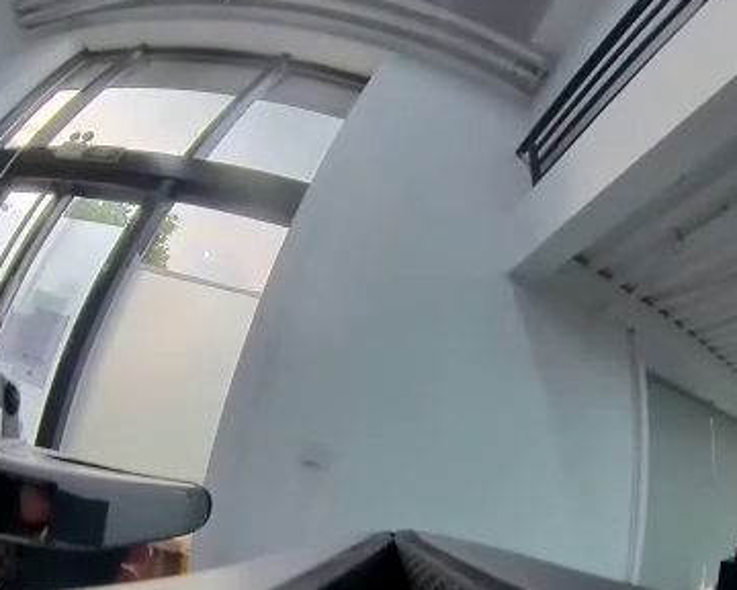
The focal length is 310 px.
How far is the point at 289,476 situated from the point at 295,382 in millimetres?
365

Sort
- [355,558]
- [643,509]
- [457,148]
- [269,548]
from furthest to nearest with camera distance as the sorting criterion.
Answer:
1. [457,148]
2. [643,509]
3. [269,548]
4. [355,558]

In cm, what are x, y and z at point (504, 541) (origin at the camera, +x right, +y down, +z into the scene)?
(60.2, 106.2, 98.9)

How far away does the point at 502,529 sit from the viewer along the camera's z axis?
1.017 metres

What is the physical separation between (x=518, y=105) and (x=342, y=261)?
9.392 ft

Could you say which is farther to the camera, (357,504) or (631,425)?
(631,425)

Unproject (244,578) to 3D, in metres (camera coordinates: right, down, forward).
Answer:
(-0.033, 0.067, 0.053)

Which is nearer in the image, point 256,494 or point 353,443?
point 256,494

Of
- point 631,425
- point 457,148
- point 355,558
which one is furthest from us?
point 457,148

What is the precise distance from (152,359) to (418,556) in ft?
5.601

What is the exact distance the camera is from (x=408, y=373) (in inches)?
50.52

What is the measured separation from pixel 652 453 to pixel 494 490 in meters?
1.463

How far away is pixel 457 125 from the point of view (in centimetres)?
231.8

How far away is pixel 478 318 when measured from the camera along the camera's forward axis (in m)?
1.506

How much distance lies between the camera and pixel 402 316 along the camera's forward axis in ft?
4.619

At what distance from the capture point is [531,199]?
1706 mm

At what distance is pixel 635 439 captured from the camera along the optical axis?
55.74 inches

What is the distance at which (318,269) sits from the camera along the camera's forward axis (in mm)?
1435

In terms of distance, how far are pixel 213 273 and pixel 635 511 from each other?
289.8cm

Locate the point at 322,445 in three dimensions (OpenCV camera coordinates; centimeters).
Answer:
(-18.5, 56.3, 106.9)

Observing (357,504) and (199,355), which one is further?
(199,355)

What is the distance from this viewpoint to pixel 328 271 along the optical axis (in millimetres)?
1440

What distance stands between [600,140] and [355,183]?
4.084 ft
